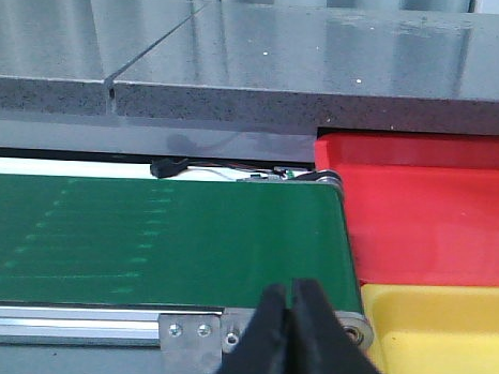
The sideways correction needed to align the end effector with the red tray at column 482, row 213 is 18.3 cm right.
The forward offset of the red tray at column 482, row 213 from the gripper's fingertips along the gripper's pointing direction is 36.9 cm.
